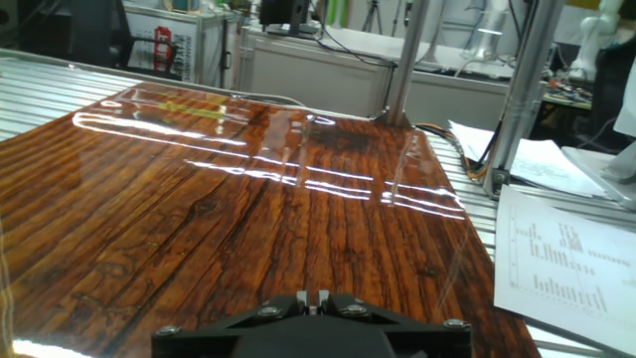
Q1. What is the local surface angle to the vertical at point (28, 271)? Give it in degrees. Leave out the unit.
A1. 90

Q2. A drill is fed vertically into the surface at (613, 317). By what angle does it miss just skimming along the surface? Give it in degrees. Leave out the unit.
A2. 89

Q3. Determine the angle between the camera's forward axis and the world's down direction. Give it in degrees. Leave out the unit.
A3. 67

